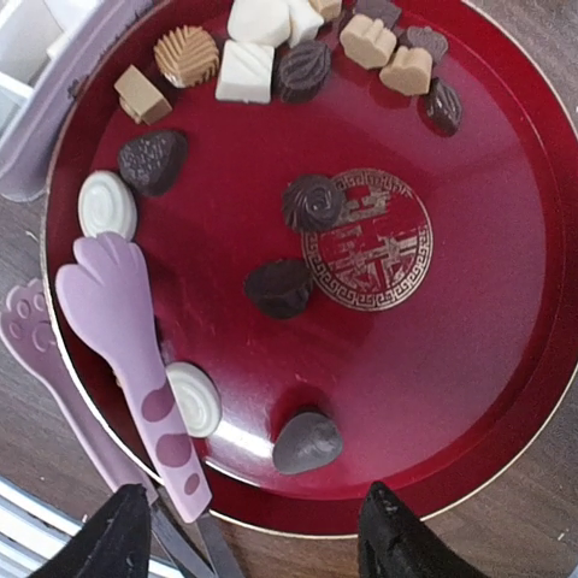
Along the gripper's pointing direction, the white cube at pixel <247, 63> lies ahead of the fingertips by 13.4 centimetres.
Getting the TCP in line with the white cube at pixel <247, 63> takes 0.2 centimetres to the left and 11.3 centimetres up.
Measured sideways from the fingers, the position of the red plate at pixel <437, 342> is 9.9 centimetres to the right.
Counting only the direction the gripper points, the red plate at pixel <437, 342> is ahead of the jaw tips by 10.9 centimetres.
